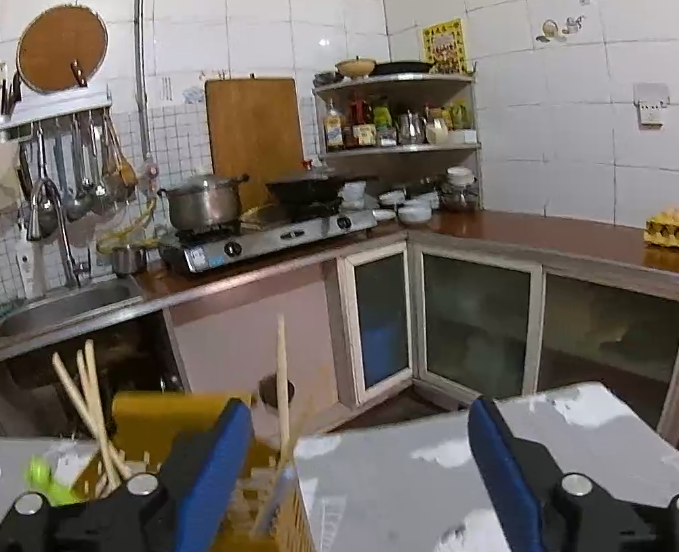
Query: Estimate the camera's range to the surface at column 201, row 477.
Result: 3.2 in
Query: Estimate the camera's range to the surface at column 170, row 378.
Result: 45.6 in
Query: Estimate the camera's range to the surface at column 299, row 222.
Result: 53.4 in
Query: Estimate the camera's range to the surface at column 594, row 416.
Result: 15.7 in
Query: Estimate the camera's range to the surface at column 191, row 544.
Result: 2.6 in
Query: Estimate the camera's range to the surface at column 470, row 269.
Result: 53.6 in
